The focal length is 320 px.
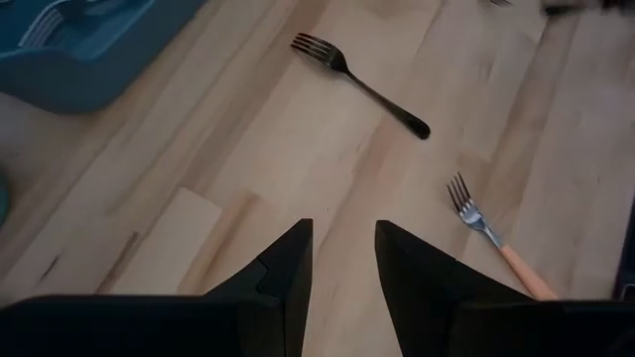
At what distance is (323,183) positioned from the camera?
309 mm

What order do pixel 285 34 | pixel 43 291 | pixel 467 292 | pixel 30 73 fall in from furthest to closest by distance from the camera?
1. pixel 285 34
2. pixel 43 291
3. pixel 30 73
4. pixel 467 292

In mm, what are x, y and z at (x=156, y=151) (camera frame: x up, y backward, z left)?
(27, -278, 142)

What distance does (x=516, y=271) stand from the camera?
33.8 cm

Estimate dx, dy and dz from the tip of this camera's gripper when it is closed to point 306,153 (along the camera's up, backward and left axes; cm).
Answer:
(4.7, -20.0, 2.3)

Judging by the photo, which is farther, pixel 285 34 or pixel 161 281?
pixel 285 34

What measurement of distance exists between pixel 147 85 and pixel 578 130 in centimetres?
49.7

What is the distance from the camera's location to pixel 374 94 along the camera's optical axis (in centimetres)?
33.7

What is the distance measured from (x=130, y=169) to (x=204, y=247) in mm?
91

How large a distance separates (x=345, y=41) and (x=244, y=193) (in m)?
0.195

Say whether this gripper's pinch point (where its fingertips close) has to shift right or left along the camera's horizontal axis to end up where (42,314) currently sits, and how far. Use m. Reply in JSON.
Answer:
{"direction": "left", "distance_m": 0.040}

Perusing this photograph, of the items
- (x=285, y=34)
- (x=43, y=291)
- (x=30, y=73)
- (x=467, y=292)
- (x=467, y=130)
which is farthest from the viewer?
(x=467, y=130)

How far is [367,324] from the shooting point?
0.966 ft

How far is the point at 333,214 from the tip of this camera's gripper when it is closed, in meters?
0.196

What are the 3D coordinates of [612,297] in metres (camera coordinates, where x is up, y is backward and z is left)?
(-0.133, -0.367, -0.338)

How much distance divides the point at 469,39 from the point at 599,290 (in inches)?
12.93

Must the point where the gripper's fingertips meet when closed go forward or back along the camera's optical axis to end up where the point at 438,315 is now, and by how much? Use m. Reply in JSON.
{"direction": "back", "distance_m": 0.046}

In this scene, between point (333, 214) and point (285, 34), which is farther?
point (285, 34)

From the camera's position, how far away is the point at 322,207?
0.998 feet

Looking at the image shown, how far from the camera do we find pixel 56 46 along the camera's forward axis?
0.886 feet

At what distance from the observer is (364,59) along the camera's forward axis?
0.345 metres

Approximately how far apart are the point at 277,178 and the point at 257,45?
0.137 meters

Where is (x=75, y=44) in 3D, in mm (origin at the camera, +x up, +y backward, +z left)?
(119, -274, 210)

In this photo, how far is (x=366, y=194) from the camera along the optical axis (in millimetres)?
317

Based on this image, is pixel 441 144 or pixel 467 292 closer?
pixel 467 292

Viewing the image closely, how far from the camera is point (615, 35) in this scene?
17.76 inches

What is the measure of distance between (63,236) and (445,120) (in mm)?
375
